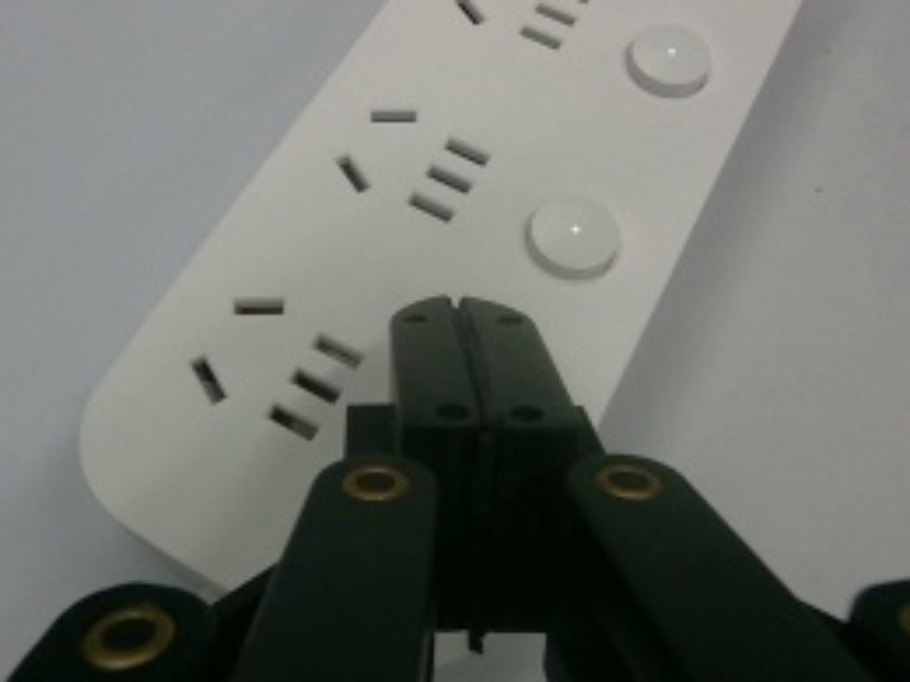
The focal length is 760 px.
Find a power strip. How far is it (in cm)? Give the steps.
Position in the image: (491, 166)
Opposite edges: (296, 127), (621, 370)
Size in pixels = sqrt((621 - 296)^2 + (370 - 127)^2) = 406 px
True size: about 6.9 cm
Distance = focal length * true size / size in pixels = 760 * 6.9 / 406 = 12.9 cm
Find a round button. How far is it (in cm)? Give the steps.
Position in the image: (666, 50)
Opposite edges: (628, 61), (708, 61)
Size in pixels = 708 - 628 = 80 px
True size: about 1.5 cm
Distance = focal length * true size / size in pixels = 760 * 1.5 / 80 = 14.2 cm
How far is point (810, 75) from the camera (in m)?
0.178
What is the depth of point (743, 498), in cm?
14.0
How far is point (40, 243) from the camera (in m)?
0.158
